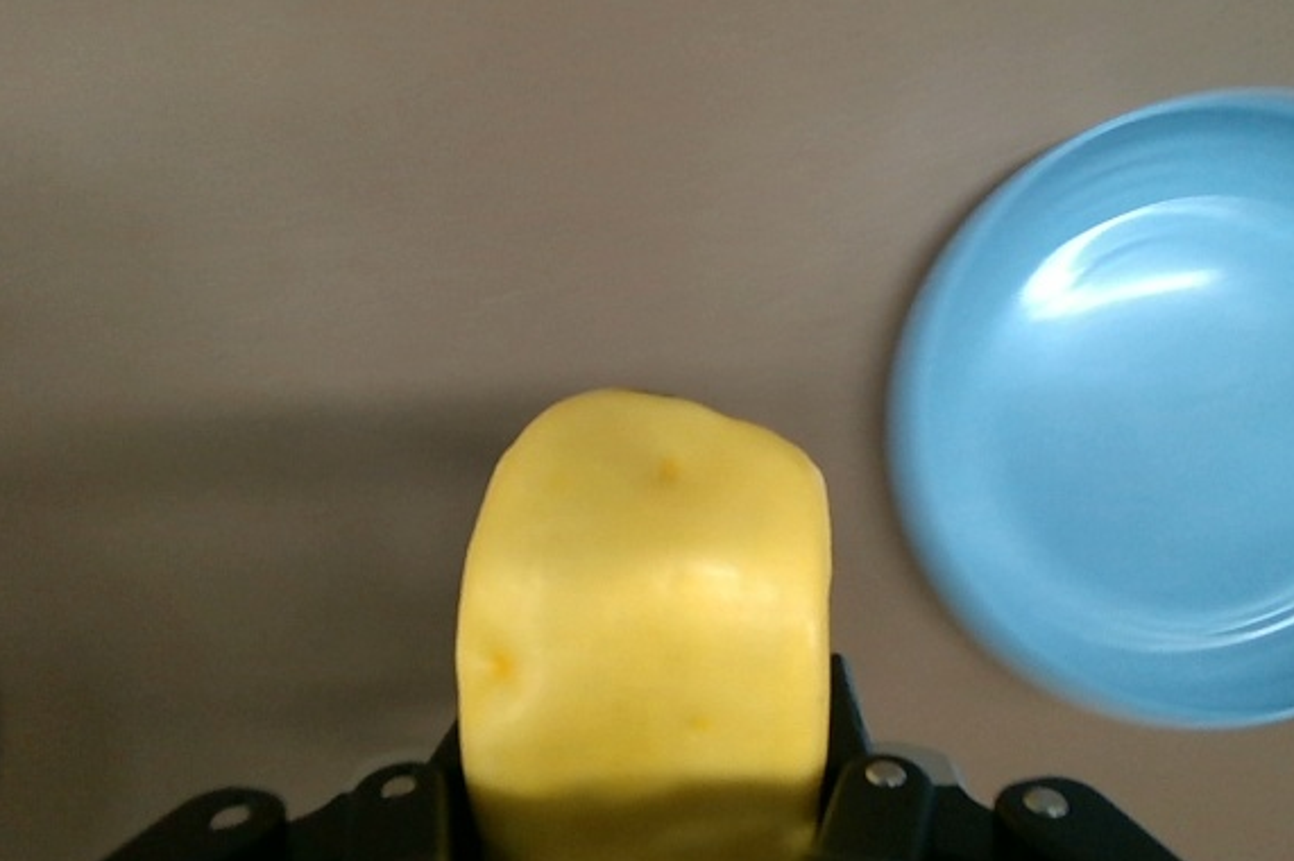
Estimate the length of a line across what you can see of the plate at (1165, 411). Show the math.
Physical span: about 19.5 cm
Edge pixels: (1167, 103), (1167, 721)
Apparent span = 721 - 103 = 618 px
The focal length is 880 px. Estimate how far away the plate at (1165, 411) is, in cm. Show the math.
Depth = focal length * physical span / apparent span = 880 * 19.5 / 618 = 27.8 cm
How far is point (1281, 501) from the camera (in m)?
0.288
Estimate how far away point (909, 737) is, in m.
0.307
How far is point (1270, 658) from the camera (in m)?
0.283
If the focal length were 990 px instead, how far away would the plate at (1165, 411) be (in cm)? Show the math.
Depth = focal length * physical span / apparent span = 990 * 19.5 / 618 = 31.2 cm
